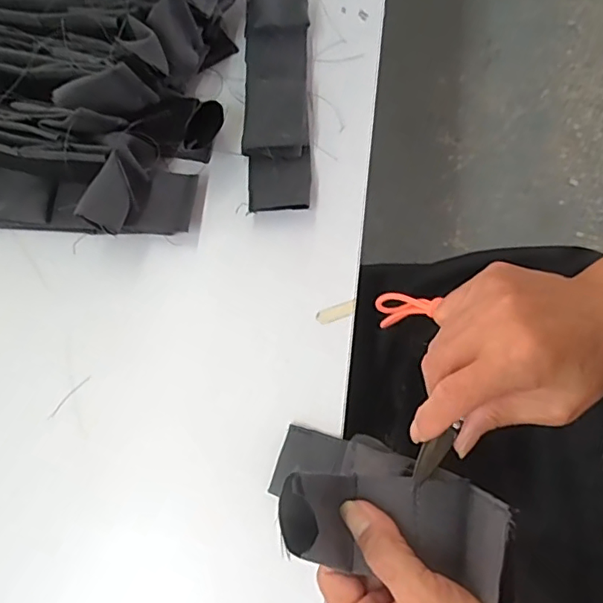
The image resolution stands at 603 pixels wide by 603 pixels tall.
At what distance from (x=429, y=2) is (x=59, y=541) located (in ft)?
4.80

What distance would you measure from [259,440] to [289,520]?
0.11 m

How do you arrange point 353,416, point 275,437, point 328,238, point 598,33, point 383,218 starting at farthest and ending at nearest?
1. point 598,33
2. point 383,218
3. point 353,416
4. point 328,238
5. point 275,437

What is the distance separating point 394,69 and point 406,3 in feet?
0.63

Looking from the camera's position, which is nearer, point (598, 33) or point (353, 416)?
point (353, 416)

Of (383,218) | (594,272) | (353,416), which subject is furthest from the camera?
(383,218)

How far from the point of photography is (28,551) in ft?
1.11

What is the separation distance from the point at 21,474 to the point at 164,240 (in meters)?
0.17

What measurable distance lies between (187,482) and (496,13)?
1456 millimetres

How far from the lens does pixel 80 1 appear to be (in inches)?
14.37

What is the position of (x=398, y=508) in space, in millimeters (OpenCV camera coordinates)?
(47, 100, 268)

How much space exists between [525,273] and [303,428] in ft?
0.54

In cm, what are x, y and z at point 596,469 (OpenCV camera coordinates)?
(17.0, 9.7, 31.4)

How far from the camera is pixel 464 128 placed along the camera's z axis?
4.255 ft

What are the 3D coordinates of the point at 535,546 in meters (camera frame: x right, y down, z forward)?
(0.137, 0.143, 0.321)

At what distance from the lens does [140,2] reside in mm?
356

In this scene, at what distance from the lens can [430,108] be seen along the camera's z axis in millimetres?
1313

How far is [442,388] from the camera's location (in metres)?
0.25

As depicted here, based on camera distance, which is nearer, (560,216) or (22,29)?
(22,29)

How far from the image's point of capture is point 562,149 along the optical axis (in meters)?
1.23

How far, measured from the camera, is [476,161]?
1.26 meters

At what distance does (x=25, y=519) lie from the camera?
34.4cm

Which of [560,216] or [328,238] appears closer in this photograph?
[328,238]
